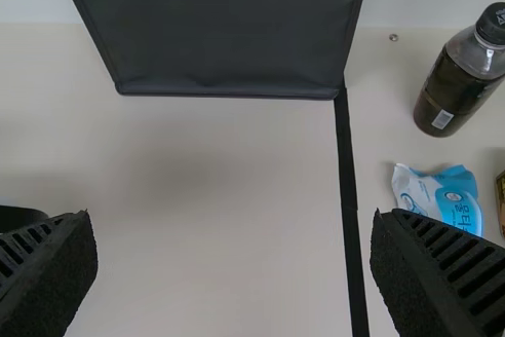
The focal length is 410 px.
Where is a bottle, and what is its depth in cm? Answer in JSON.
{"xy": [479, 57], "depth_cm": 41.7}
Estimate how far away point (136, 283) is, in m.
0.436
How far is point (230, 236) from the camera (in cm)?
46.1
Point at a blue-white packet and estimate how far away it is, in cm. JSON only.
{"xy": [444, 196], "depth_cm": 42.9}
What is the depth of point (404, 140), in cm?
52.5
